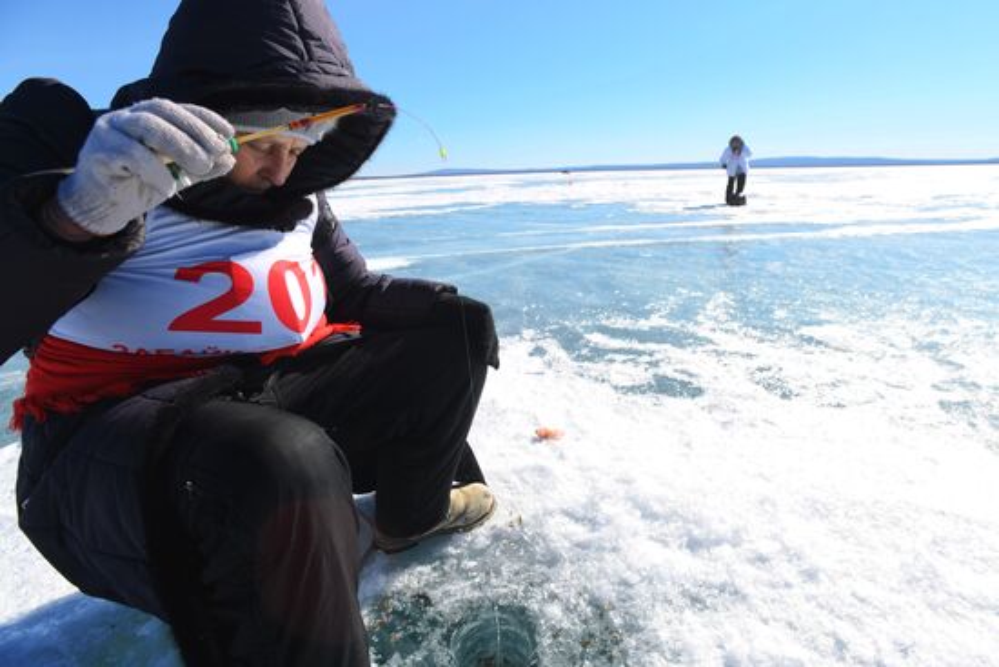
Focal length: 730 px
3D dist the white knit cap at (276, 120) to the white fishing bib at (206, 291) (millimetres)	282
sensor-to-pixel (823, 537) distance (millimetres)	1314
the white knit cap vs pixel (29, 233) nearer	pixel (29, 233)
